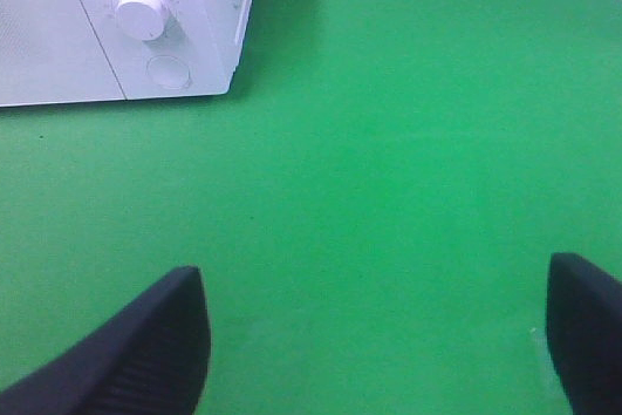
**Question:** From the wrist camera's view, on which side of the gripper, right or left, could another object sit while sharing the round flush button at (168,69)'s side?
A. right
B. left
**Answer:** B

**Question:** Nudging the round flush button at (168,69) sideways with fingers on its left side in the camera's view: toward the gripper or away from the gripper?
A. away from the gripper
B. toward the gripper
**Answer:** B

